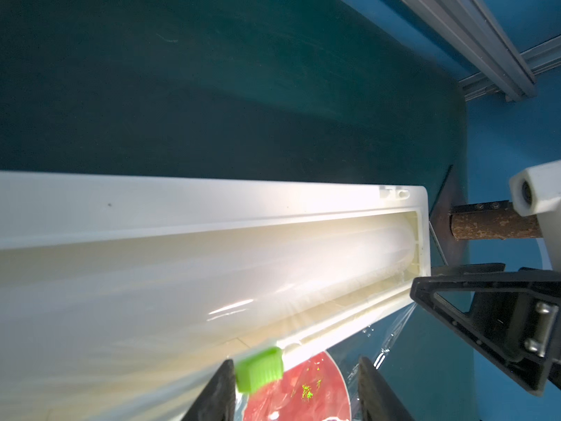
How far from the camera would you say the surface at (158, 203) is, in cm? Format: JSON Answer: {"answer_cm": 9.7}
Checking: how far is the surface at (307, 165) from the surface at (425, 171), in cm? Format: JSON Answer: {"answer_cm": 23.3}
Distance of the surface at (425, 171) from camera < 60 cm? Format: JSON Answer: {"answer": true}
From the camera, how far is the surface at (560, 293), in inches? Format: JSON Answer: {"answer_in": 4.4}
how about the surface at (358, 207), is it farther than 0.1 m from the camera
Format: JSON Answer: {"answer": true}
